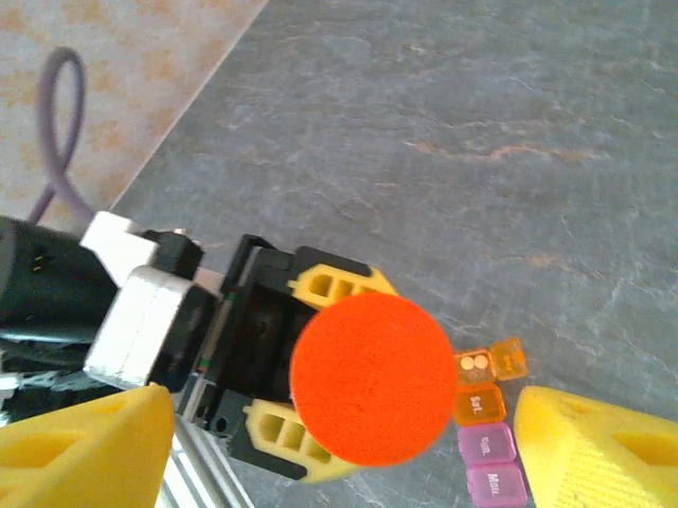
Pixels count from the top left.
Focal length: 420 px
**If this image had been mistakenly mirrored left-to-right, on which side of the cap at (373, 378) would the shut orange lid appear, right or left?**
left

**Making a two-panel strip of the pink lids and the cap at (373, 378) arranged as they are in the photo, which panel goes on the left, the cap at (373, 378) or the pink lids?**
the cap

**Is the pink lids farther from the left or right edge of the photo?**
left

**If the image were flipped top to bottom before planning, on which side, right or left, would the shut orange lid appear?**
right

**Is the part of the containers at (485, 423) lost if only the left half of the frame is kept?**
yes

